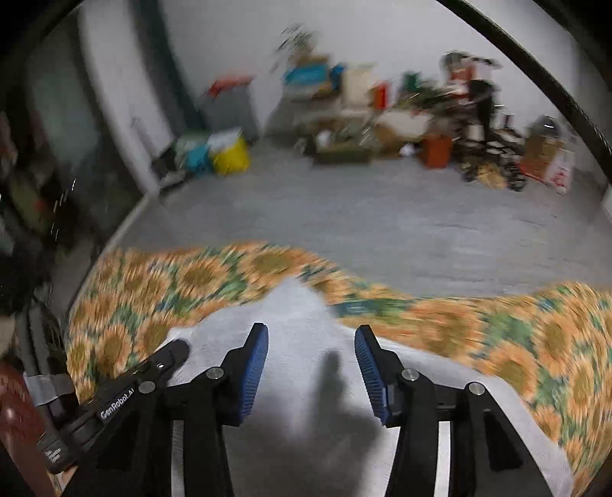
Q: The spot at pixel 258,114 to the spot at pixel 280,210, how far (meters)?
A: 1.428 m.
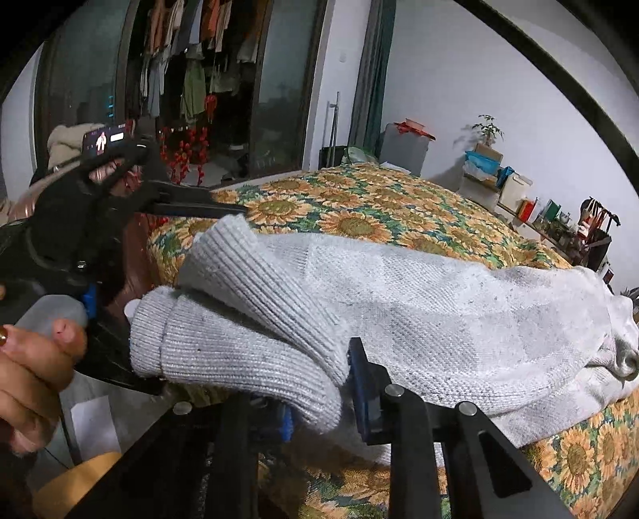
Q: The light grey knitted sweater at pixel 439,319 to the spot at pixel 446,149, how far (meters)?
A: 2.660 m.
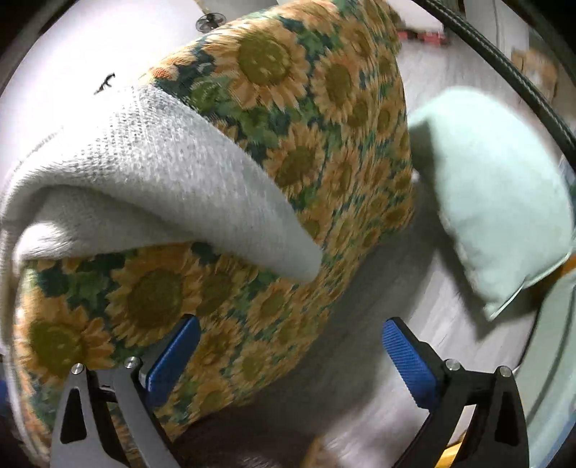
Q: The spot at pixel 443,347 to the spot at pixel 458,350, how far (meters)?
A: 0.069 m.
